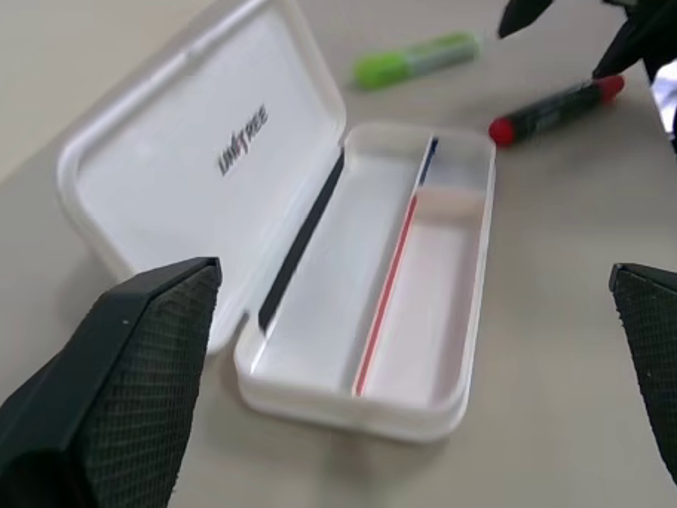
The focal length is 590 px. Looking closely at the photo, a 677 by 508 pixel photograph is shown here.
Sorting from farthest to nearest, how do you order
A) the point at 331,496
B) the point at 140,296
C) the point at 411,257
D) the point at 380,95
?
the point at 380,95, the point at 411,257, the point at 331,496, the point at 140,296

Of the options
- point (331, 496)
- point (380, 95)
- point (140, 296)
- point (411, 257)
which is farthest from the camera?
point (380, 95)

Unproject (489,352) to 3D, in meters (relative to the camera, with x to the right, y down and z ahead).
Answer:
(0.062, 0.041, 0.239)

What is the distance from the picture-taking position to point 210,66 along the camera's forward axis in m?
0.25

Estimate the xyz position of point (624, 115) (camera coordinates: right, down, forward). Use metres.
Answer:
(0.189, -0.092, 0.375)

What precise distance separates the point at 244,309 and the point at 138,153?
2.91 inches

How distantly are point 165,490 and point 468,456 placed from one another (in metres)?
0.15

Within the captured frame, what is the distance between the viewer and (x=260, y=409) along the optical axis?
228mm

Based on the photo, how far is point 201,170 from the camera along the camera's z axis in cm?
23.9

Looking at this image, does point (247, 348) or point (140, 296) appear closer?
point (140, 296)

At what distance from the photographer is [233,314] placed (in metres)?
0.24

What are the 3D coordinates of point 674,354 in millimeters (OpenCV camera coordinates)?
(48, 14, 80)

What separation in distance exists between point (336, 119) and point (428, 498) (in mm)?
226

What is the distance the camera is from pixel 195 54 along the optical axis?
23.9 centimetres

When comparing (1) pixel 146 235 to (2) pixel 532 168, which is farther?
(2) pixel 532 168

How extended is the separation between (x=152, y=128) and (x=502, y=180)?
0.20 m

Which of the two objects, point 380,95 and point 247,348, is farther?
point 380,95

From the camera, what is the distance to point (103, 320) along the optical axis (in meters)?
0.07

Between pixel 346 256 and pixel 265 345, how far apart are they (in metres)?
0.06

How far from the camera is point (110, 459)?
0.212ft

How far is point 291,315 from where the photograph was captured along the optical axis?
26.1 centimetres

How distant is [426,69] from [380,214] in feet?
0.58

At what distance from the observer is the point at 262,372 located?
0.777ft
